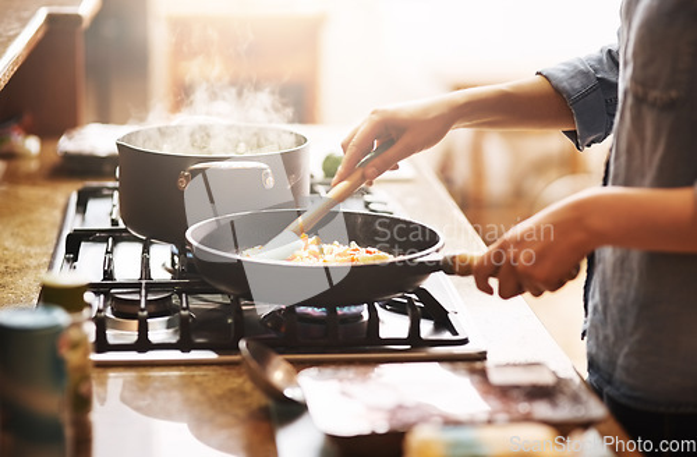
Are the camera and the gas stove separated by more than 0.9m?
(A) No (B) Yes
B
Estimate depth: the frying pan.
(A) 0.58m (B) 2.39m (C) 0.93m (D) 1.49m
D
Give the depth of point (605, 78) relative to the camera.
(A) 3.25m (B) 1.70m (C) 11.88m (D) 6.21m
B
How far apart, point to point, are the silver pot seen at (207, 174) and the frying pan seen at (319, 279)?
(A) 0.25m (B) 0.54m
A
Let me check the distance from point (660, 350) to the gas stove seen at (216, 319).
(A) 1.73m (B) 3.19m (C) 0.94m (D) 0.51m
D
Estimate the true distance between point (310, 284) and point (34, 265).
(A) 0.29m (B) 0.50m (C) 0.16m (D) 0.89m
B
